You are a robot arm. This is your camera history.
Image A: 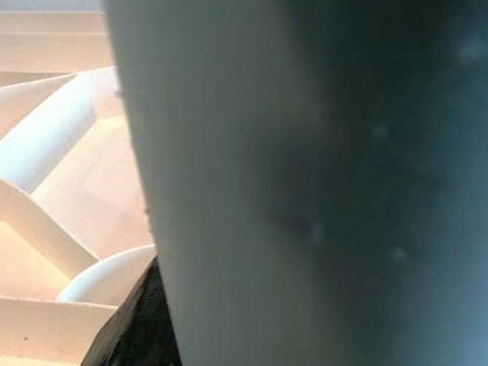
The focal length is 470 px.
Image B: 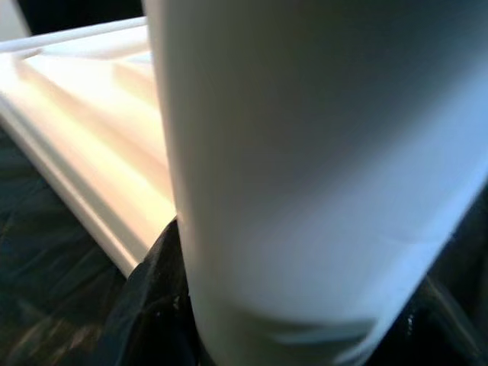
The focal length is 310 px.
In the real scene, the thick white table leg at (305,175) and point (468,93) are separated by 0.031 meters, point to point.
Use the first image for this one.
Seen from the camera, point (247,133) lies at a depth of 0.048 meters.
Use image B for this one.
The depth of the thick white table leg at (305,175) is 0.053 meters.
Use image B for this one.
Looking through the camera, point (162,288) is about 0.060 meters away.
